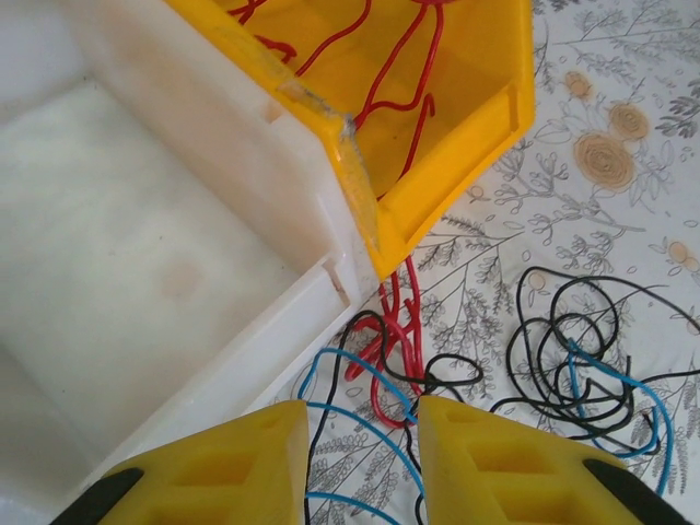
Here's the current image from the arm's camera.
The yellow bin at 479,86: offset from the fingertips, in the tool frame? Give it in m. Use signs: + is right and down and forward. [0.058, -0.059, 0.152]
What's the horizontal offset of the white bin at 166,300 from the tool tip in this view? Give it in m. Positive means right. -0.078
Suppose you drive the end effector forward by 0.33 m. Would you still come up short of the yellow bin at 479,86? No.
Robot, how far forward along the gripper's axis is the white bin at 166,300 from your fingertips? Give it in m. 0.079
